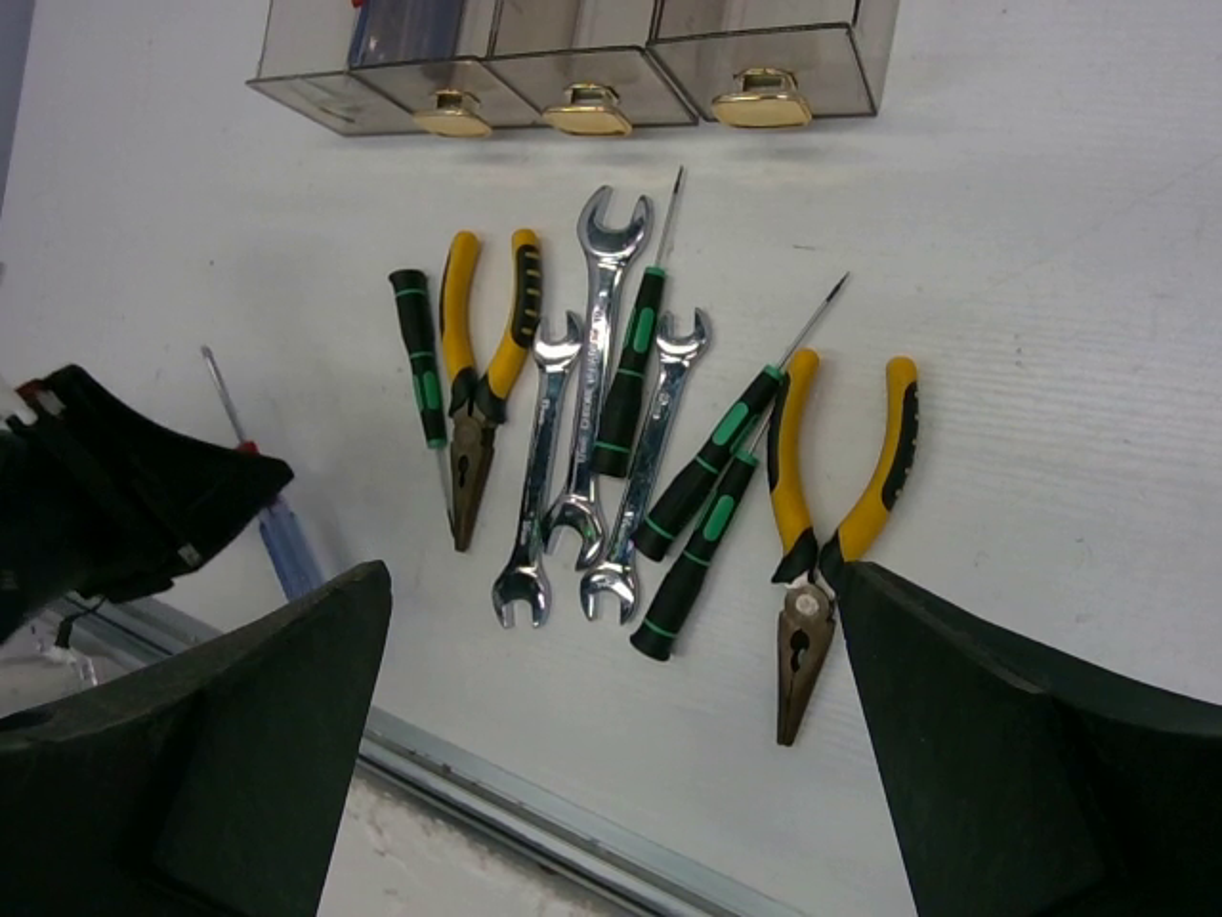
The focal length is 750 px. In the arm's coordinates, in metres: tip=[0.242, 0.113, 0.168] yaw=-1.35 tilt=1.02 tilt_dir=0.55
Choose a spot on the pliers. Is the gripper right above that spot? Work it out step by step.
Pliers: pixel (812, 568)
Where the gripper would land: (814, 558)
Gap right in the picture ~ -0.002 m
Gap up in the picture ~ -0.005 m
Picture right, in the arm's axes = (cos(yaw), sin(yaw)) = (cos(-1.35), sin(-1.35)) = (0.219, -0.976)
Picture up, in the arm's axes = (-sin(yaw), cos(yaw)) = (0.976, 0.219)
Move = gap right * picture right + gap up * picture up = -0.002 * (0.219, -0.976) + (-0.005) * (0.976, 0.219) = (-0.005, 0.001) m
Goal = tip + move = (0.242, 0.113) + (-0.005, 0.001) = (0.237, 0.114) m
Distance to move = sqrt((-0.005)**2 + 0.001**2) = 0.005 m
Lined up (within 0.02 m)? 0.005 < 0.02, so yes
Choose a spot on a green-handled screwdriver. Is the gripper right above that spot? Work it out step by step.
Green-handled screwdriver: pixel (621, 409)
Where the gripper would land: (814, 558)
Gap right in the picture ~ -0.086 m
Gap up in the picture ~ 0.068 m
Picture right, in the arm's axes = (cos(yaw), sin(yaw)) = (cos(-1.35), sin(-1.35)) = (0.219, -0.976)
Picture up, in the arm's axes = (-sin(yaw), cos(yaw)) = (0.976, 0.219)
Move = gap right * picture right + gap up * picture up = -0.086 * (0.219, -0.976) + 0.068 * (0.976, 0.219) = (0.048, 0.099) m
Goal = tip + move = (0.242, 0.113) + (0.048, 0.099) = (0.290, 0.212) m
Distance to move = sqrt(0.048**2 + 0.099**2) = 0.110 m
Lined up (within 0.02 m)? 0.110 >= 0.02, so no
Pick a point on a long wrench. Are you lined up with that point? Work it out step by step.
Long wrench: pixel (608, 249)
Where the gripper would land: (814, 558)
Gap right in the picture ~ -0.095 m
Gap up in the picture ~ 0.146 m
Picture right, in the arm's axes = (cos(yaw), sin(yaw)) = (cos(-1.35), sin(-1.35)) = (0.219, -0.976)
Picture up, in the arm's axes = (-sin(yaw), cos(yaw)) = (0.976, 0.219)
Move = gap right * picture right + gap up * picture up = -0.095 * (0.219, -0.976) + 0.146 * (0.976, 0.219) = (0.122, 0.125) m
Goal = tip + move = (0.242, 0.113) + (0.122, 0.125) = (0.364, 0.238) m
Distance to move = sqrt(0.122**2 + 0.125**2) = 0.175 m
Lined up (within 0.02 m)? 0.175 >= 0.02, so no
